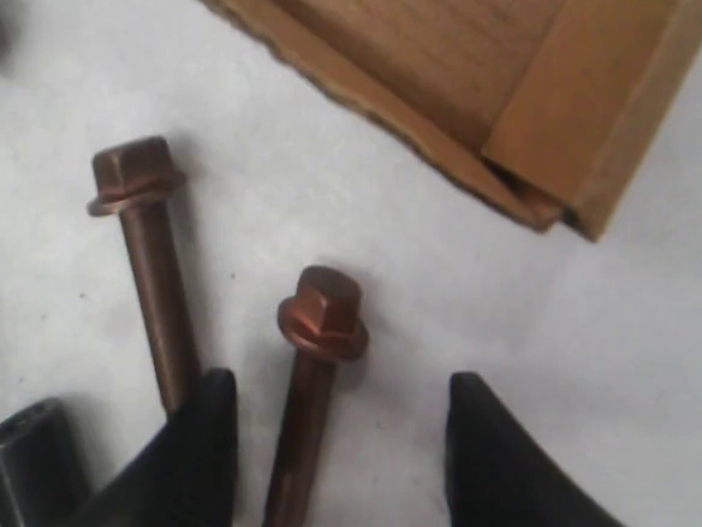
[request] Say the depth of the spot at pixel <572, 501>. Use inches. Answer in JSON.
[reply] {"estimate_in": 3.4}
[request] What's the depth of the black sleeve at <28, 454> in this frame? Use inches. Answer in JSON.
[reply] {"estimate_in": 4.9}
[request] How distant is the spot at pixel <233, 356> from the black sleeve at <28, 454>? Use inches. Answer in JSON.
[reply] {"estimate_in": 1.8}
